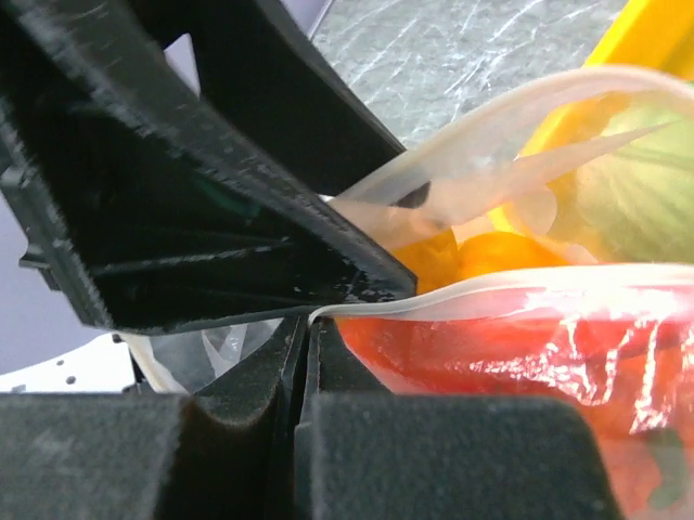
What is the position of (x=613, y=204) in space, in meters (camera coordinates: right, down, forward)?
(0.133, -0.028, 0.238)

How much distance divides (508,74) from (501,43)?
1.26 inches

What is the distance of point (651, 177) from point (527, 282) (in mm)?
125

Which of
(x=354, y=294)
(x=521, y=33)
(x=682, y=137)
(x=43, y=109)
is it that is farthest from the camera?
(x=521, y=33)

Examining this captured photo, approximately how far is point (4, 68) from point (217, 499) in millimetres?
78

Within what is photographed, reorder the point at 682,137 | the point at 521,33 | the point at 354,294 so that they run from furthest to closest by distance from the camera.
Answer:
the point at 521,33
the point at 682,137
the point at 354,294

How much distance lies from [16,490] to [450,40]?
18.29 inches

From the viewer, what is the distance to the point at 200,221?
111 mm

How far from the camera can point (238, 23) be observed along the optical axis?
0.432 ft

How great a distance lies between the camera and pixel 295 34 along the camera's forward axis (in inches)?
5.50

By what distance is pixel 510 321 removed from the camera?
0.15 meters

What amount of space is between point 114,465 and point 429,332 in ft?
0.40

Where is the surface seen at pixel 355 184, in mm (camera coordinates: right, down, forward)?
(3, -25, 159)

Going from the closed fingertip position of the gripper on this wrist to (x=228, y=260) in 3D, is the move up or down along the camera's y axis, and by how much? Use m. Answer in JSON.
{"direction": "up", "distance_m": 0.018}

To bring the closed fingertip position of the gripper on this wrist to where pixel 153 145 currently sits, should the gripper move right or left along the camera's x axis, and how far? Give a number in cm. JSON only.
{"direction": "left", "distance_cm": 2.9}

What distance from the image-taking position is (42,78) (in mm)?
83

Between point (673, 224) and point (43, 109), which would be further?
point (673, 224)

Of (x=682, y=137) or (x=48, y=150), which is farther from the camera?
(x=682, y=137)

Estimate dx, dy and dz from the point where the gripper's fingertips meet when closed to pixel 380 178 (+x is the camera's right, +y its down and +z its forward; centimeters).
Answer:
(2.2, -4.4, 0.3)

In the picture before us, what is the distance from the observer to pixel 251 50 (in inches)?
5.36

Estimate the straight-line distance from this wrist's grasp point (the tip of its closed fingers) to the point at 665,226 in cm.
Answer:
17.6

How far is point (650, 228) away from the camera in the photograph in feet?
0.74

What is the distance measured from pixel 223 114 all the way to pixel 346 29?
42.2 centimetres

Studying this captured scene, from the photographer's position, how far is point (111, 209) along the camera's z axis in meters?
0.11

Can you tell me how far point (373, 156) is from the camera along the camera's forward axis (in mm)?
154

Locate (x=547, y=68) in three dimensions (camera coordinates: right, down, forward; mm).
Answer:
(153, -147, 363)

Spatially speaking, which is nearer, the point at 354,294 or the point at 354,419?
the point at 354,419
